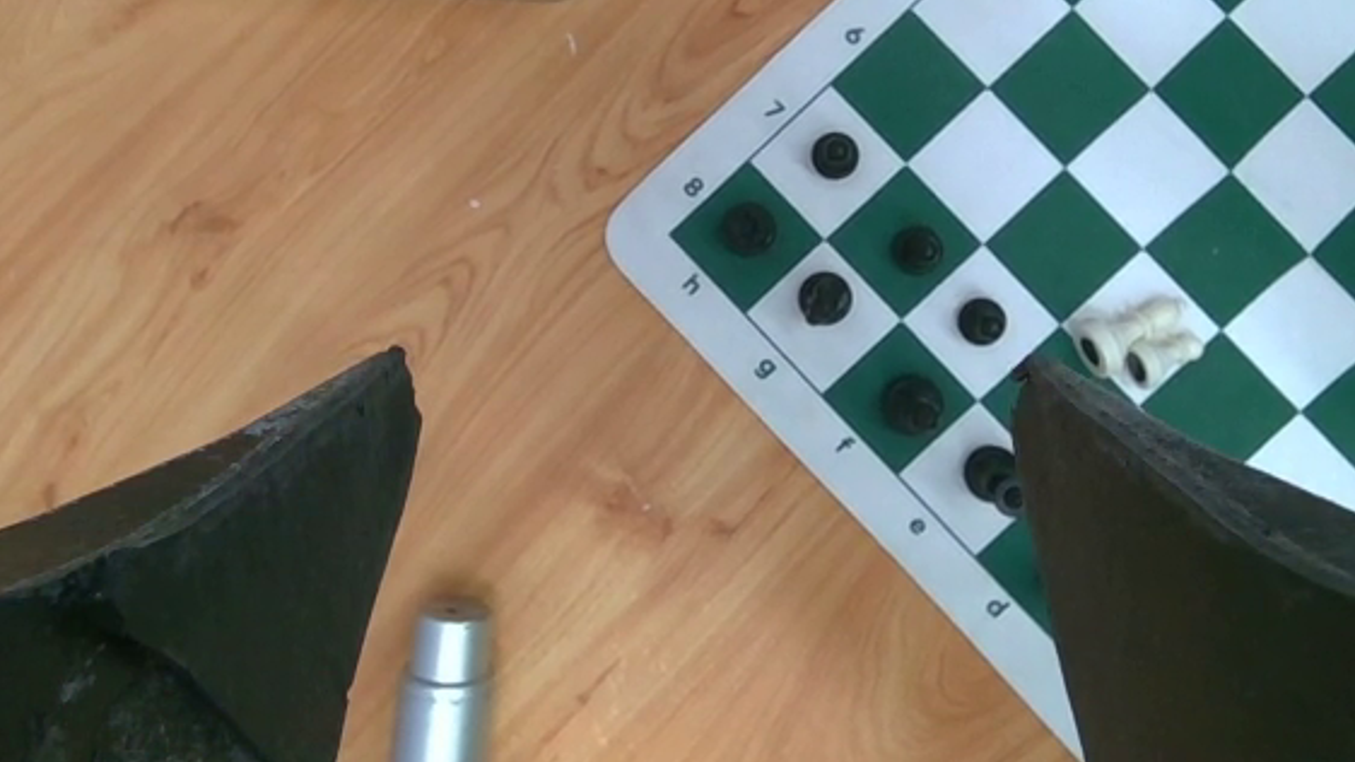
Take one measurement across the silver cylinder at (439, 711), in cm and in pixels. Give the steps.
Actual size ≈ 2.8 cm
Edges: (399, 709), (488, 714)
Apparent size = sqrt((488 - 399)^2 + (714 - 709)^2) = 89 px
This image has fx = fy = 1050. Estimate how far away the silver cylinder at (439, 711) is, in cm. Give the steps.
Distance from the camera = focal length * actual size / apparent size = 1050 * 2.8 / 89 = 33.0 cm
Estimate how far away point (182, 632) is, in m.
0.083
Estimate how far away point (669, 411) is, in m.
0.355
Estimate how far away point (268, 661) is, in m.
0.100
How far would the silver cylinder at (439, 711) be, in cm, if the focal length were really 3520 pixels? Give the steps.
Distance from the camera = focal length * actual size / apparent size = 3520 * 2.8 / 89 = 110.7 cm
